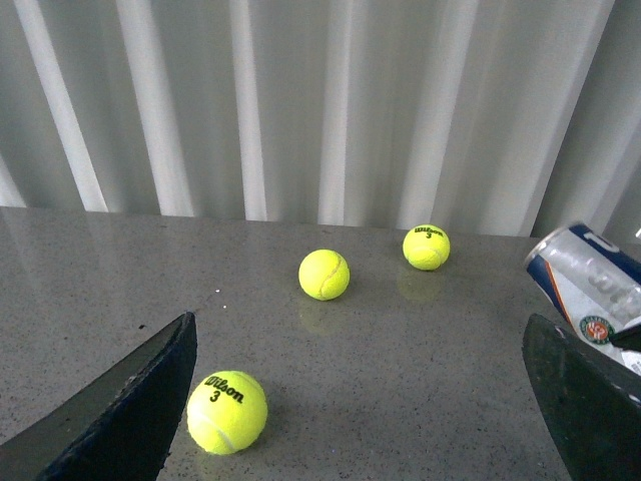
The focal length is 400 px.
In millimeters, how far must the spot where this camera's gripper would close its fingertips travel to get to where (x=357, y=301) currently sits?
442

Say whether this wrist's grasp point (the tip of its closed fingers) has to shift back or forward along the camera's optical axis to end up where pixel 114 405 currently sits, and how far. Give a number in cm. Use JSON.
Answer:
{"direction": "back", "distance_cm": 3.4}

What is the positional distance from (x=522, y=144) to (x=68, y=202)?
2.650ft

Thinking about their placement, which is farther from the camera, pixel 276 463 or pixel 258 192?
pixel 258 192

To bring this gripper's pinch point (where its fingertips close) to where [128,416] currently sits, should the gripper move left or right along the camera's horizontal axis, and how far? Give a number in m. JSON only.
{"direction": "left", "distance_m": 0.043}

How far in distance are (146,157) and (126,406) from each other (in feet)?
2.257

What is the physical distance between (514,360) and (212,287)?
1.277 feet

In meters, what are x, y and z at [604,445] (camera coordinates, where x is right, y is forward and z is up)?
(0.054, 0.075, -0.037)

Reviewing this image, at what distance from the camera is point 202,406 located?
0.318 m

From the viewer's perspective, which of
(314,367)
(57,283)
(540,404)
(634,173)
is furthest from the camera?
(634,173)

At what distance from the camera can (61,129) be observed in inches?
24.99

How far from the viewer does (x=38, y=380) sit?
1.318ft

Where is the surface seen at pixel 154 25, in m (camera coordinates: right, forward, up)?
(-0.229, 0.548, 0.305)

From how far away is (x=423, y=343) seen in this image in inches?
18.80

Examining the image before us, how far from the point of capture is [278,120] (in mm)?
628

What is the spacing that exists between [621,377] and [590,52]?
64.6cm

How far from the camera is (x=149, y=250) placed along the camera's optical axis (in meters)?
0.622

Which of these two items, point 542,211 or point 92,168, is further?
point 542,211

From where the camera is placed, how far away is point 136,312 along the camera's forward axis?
19.50 inches

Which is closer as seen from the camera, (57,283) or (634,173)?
(57,283)

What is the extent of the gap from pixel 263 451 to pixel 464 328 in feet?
0.950

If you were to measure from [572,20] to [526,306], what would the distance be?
39.2 cm

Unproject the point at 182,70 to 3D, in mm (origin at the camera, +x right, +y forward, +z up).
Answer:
(-205, 594, 263)

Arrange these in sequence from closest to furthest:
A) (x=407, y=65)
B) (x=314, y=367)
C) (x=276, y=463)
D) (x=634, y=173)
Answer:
1. (x=276, y=463)
2. (x=314, y=367)
3. (x=407, y=65)
4. (x=634, y=173)

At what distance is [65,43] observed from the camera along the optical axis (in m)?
0.564

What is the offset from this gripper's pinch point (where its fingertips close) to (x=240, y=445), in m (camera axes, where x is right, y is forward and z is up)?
(-0.074, 0.225, -0.142)

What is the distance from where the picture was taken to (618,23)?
0.548m
